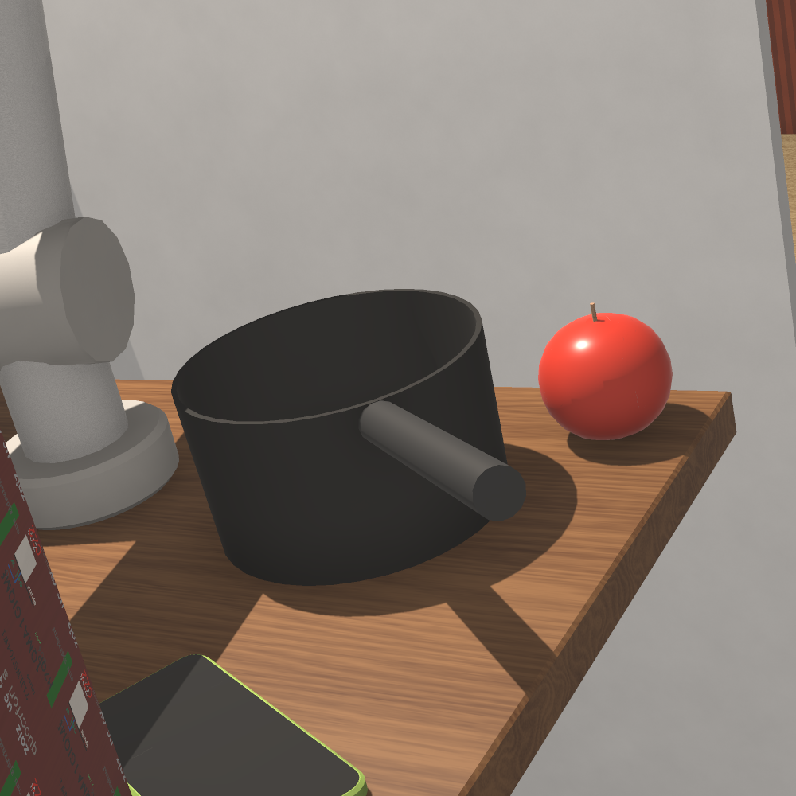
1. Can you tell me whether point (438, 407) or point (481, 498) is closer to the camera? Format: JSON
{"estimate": "point (481, 498)"}
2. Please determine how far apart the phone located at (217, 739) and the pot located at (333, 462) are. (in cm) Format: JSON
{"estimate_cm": 15.1}
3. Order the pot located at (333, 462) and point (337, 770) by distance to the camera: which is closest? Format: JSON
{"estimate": "point (337, 770)"}
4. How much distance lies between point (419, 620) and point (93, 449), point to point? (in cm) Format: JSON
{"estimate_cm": 27.5}
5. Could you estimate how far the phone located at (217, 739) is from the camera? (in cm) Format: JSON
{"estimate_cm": 64.3}
